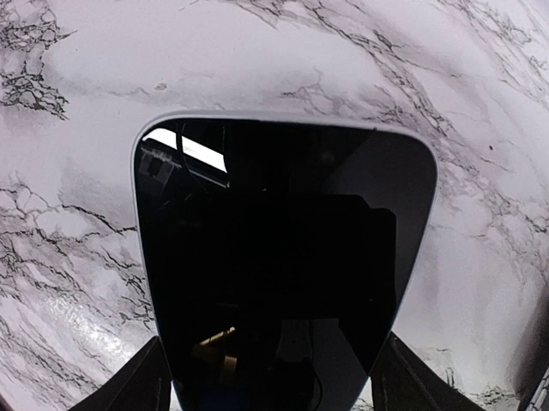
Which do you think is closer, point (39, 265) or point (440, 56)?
point (39, 265)

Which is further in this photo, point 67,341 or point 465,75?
point 465,75

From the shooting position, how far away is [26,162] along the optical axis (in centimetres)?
12.3

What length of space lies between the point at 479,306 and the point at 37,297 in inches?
9.68

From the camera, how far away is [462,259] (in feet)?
0.443

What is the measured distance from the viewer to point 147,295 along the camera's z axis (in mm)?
123

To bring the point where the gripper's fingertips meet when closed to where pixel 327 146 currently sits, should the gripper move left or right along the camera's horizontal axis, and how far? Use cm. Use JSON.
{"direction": "right", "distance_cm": 3.0}

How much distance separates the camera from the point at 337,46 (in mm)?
138

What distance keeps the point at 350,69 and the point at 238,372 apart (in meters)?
0.160

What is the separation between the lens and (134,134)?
5.05 inches

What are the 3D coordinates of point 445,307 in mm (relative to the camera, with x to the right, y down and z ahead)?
(96, 56, 133)

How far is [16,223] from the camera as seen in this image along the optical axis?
121mm

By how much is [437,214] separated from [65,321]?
200 mm

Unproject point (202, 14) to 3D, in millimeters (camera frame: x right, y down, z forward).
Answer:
(-35, -102, 135)

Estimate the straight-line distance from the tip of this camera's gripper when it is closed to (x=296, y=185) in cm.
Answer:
8.0

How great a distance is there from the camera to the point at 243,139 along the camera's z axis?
0.147m

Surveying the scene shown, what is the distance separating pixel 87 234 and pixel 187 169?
0.196 ft

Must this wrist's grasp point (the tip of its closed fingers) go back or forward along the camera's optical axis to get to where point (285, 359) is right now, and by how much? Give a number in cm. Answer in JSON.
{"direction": "forward", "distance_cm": 3.4}

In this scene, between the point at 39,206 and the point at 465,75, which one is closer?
the point at 39,206

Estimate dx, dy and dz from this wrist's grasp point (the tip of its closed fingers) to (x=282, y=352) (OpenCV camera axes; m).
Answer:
(0.006, 0.019, 0.034)

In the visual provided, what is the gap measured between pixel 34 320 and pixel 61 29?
17.1 cm

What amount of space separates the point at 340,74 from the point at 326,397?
0.164m

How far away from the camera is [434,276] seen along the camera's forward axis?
133 mm

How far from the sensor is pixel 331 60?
0.137 metres

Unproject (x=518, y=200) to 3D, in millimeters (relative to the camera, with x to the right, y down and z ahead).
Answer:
(159, -2, 141)
